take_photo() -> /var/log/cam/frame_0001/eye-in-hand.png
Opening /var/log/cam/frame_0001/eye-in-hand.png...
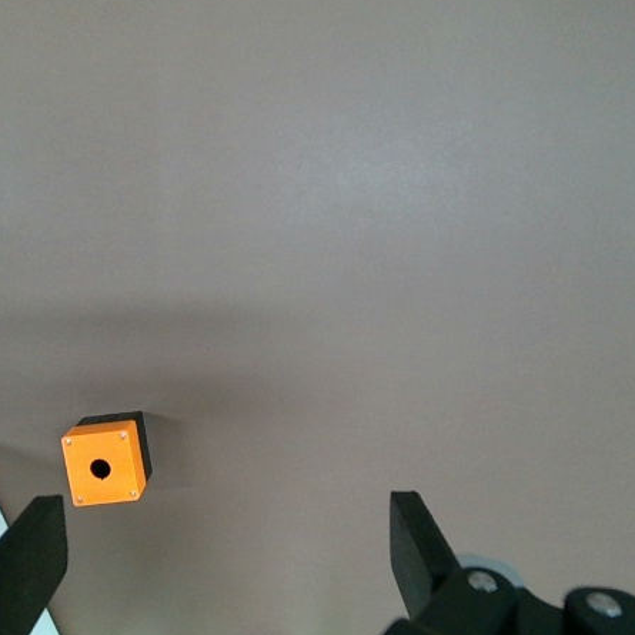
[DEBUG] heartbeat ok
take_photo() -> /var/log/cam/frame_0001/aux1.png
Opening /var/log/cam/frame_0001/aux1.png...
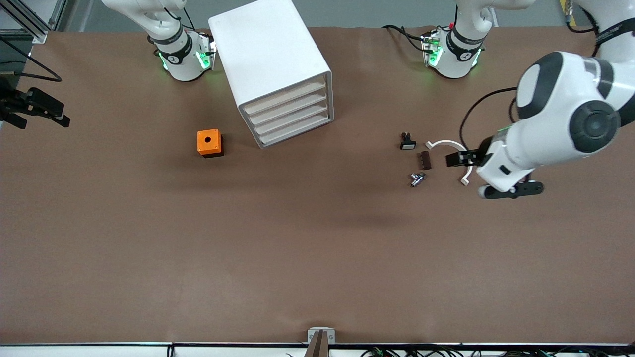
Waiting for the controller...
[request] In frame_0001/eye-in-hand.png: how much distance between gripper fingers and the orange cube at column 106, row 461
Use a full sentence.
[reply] The orange cube at column 106, row 461 lies roughly 449 millimeters from the fingertips.
